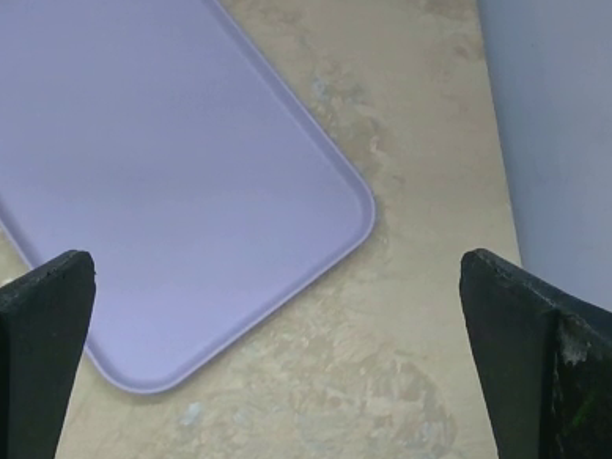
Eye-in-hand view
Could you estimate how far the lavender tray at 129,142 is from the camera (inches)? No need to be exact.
approx. 17 in
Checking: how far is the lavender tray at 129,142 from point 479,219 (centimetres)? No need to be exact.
approx. 27 cm
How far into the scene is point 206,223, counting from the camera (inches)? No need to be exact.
approx. 17 in
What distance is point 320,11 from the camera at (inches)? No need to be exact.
approx. 20 in
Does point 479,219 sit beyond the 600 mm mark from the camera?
no
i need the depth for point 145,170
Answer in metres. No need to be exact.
approx. 0.42 m
